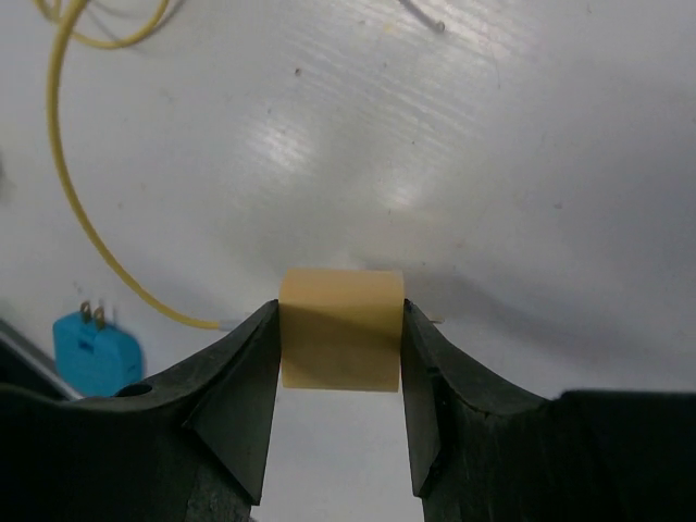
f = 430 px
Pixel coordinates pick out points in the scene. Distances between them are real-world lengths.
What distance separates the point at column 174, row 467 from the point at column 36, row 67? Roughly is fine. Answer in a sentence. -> Going straight from the point at column 174, row 467 to the point at column 36, row 67 covers 28 centimeters.
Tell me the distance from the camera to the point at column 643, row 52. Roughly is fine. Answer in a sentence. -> The point at column 643, row 52 lies at roughly 14 centimeters from the camera.
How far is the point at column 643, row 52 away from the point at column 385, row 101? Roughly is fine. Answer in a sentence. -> Going straight from the point at column 643, row 52 to the point at column 385, row 101 covers 9 centimeters.
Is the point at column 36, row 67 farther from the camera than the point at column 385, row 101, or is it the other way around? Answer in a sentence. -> Between the point at column 385, row 101 and the point at column 36, row 67, the one that lies farther from the camera is the point at column 36, row 67.
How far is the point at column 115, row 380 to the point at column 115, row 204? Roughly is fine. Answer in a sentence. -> distance from the point at column 115, row 380 to the point at column 115, row 204 is roughly 12 centimeters
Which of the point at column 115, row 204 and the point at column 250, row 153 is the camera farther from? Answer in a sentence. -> Checking the point at column 115, row 204 against the point at column 250, row 153, the farther from the camera turns out to be the point at column 115, row 204.
